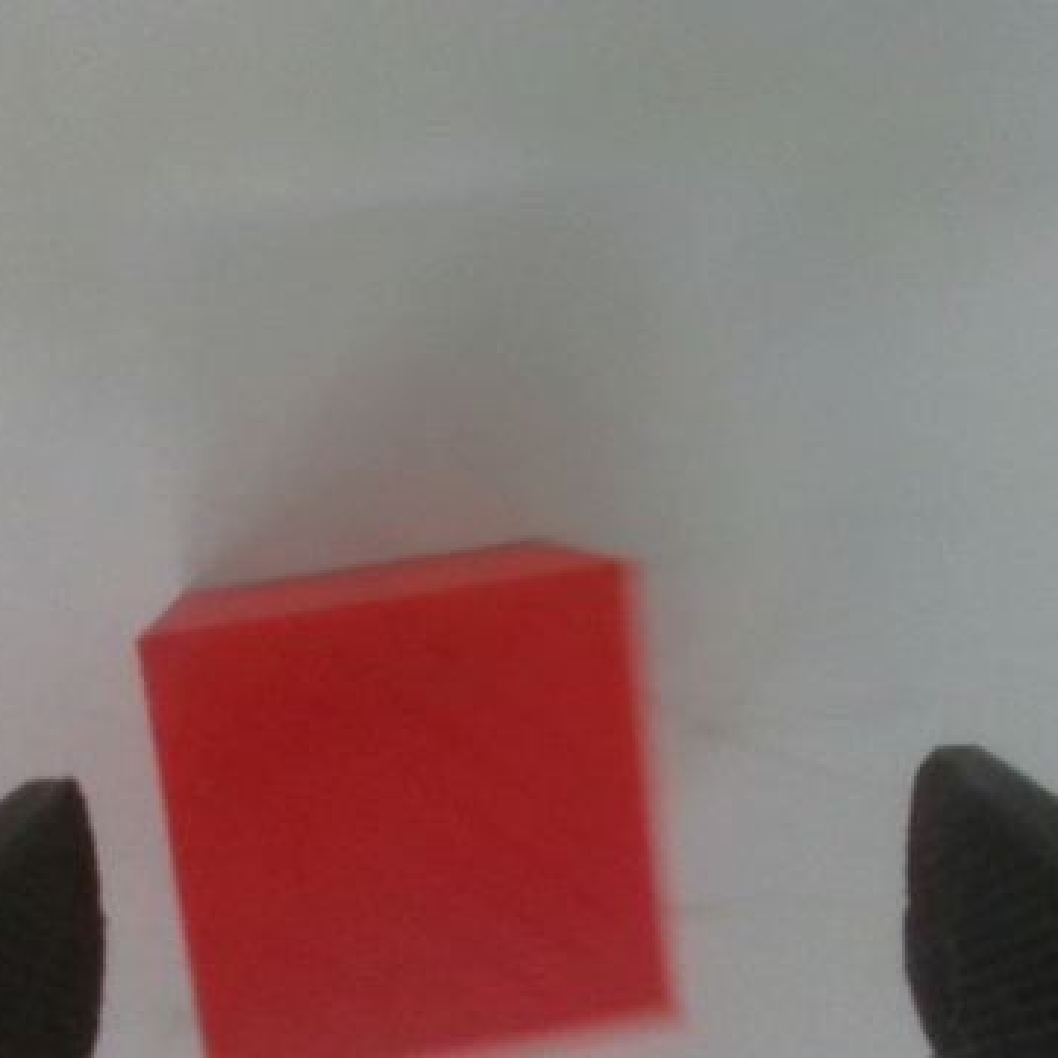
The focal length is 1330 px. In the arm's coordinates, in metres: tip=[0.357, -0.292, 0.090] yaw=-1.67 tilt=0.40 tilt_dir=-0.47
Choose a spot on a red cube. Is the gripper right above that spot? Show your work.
Red cube: pixel (404, 794)
Where the gripper would land: (483, 794)
Gap right in the picture: about -0.008 m
Gap up in the picture: about 0.000 m
Picture right, in the arm's axes = (cos(yaw), sin(yaw)) = (cos(-1.67), sin(-1.67)) = (-0.099, -0.995)
Picture up, in the arm's axes = (-sin(yaw), cos(yaw)) = (0.995, -0.099)
Move = gap right * picture right + gap up * picture up = -0.008 * (-0.099, -0.995) + 0.000 * (0.995, -0.099) = (0.001, 0.008) m
New position = tip + move = (0.357, -0.292) + (0.001, 0.008) = (0.358, -0.284) m
Distance to move = sqrt(0.001^2 + 0.008^2) = 0.008 m
Lined up (within 0.02 m)? 0.008 < 0.02, so yes
